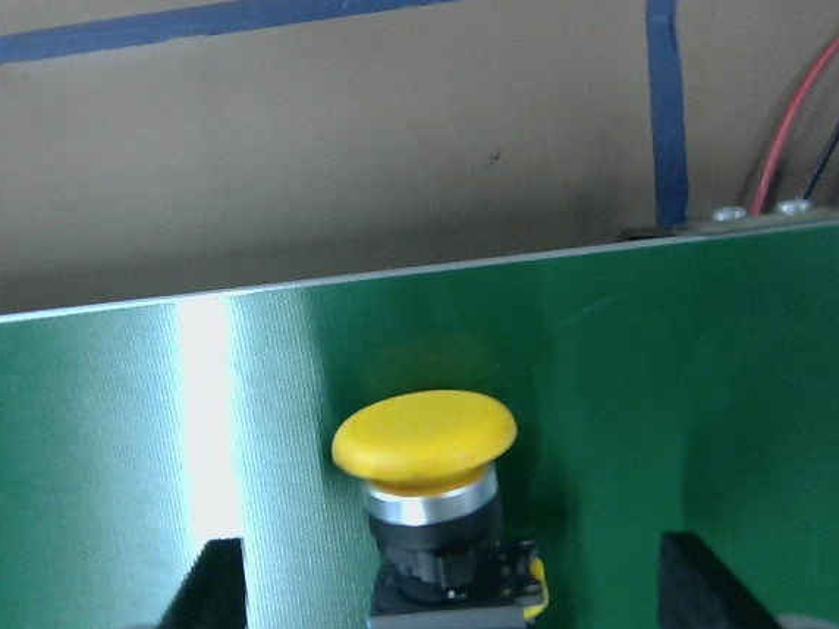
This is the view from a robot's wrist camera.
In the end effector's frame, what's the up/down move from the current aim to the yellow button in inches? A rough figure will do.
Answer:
1 in up
